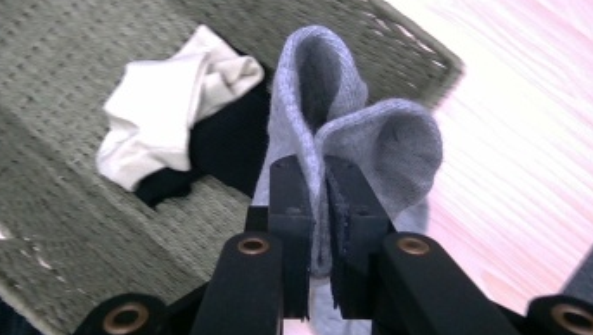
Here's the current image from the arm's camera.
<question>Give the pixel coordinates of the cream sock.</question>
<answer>(163, 113)</answer>
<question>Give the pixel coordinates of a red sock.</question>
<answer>Not in the image.</answer>
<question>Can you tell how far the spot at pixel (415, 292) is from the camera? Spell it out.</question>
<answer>Six centimetres.</answer>
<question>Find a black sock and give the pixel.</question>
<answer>(225, 140)</answer>
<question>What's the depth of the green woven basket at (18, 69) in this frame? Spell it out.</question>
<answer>Thirty-two centimetres.</answer>
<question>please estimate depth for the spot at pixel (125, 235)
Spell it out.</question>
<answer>Thirty-one centimetres.</answer>
